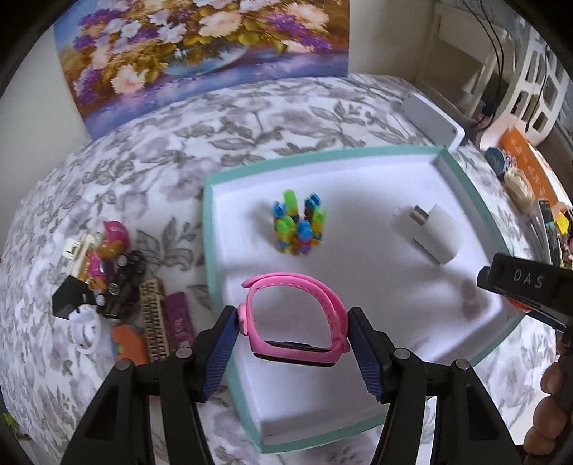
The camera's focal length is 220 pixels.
Question: Could you estimate how far the teal-rimmed tray @ (211, 228) is from the camera? Answer in m.
Answer: 0.170 metres

Question: Can you tell me whether the surface at (186, 203) or the surface at (162, 290) is closer to the camera?
Answer: the surface at (162, 290)

Question: depth from camera for the surface at (429, 221)
Answer in m.
Answer: 0.166 metres

Question: i need the depth for the surface at (211, 229)
Answer in m.
Answer: 0.169 metres

Question: Depth estimate for the surface at (406, 224), please. Answer in m.
Answer: 0.195 metres

Question: For this image, determine the depth of the surface at (332, 118). Answer in m.
Answer: 0.269 metres

Question: Please report the distance between the lens and the surface at (211, 408). Answer in m.
Answer: 0.135 metres

